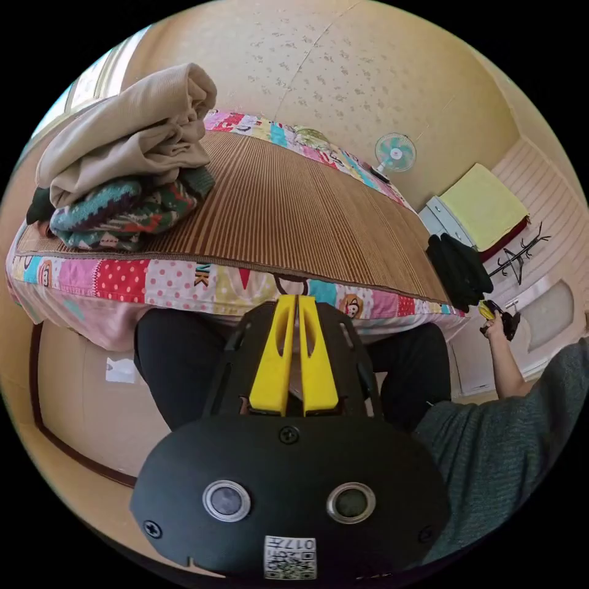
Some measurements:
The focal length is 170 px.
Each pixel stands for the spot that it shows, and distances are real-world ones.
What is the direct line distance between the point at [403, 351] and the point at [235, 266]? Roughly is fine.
64 cm.
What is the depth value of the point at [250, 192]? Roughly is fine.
43 cm.
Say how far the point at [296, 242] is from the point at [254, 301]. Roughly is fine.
19 cm.
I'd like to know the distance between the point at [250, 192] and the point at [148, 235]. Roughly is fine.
30 cm.
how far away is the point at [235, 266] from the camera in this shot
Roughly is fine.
31 cm.
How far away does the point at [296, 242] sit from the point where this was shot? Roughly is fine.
41 cm.
